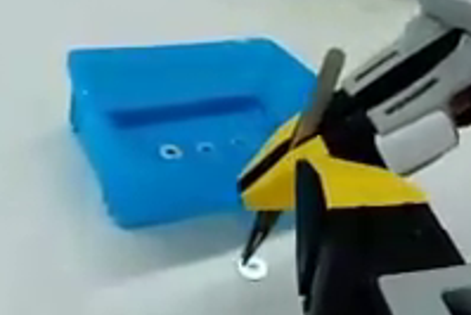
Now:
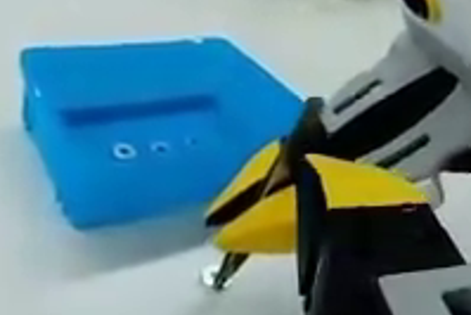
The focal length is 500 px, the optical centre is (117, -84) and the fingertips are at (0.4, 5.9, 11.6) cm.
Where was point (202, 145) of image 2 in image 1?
[246, 145]
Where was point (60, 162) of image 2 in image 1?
[107, 163]
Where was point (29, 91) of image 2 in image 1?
[76, 93]
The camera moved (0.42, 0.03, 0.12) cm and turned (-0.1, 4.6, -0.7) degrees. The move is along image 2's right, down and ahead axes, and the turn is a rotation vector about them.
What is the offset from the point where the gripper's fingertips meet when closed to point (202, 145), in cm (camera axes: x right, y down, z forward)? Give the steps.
In image 1: (246, 145)
Lens distortion: too large to triangulate
Depth ~ 32.4 cm
Right of the camera ~ 6.0 cm
Down from the camera ~ 16.1 cm
Offset = (right, down, depth) - fingertips = (6.0, 16.1, 32.4) - (0.4, 5.9, 11.6) = (5.6, 10.2, 20.8) cm
Between the fingers? no
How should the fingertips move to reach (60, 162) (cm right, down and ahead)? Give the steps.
In image 1: (107, 163)
Lens distortion: too large to triangulate
Depth ~ 24.0 cm
Right of the camera ~ -3.0 cm
Down from the camera ~ 12.9 cm
Offset = (right, down, depth) - fingertips = (-3.0, 12.9, 24.0) - (0.4, 5.9, 11.6) = (-3.4, 7.0, 12.4) cm
Between the fingers? no
